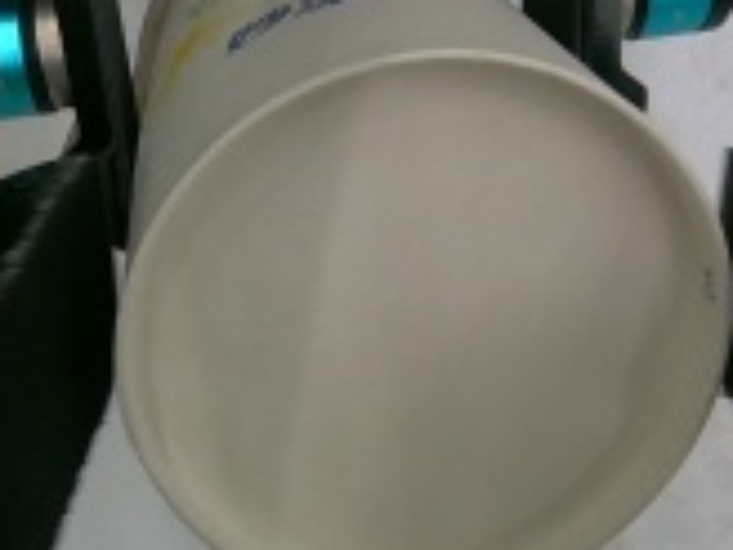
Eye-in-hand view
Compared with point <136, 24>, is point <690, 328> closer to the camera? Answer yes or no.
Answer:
yes
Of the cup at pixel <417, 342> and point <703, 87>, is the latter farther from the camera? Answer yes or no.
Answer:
yes
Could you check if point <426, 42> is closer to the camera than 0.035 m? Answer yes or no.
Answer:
no
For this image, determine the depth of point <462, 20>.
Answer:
0.082 m
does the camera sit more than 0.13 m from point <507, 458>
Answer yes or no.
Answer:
no
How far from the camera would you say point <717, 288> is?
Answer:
0.082 m
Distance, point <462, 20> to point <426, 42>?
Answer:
0.006 m
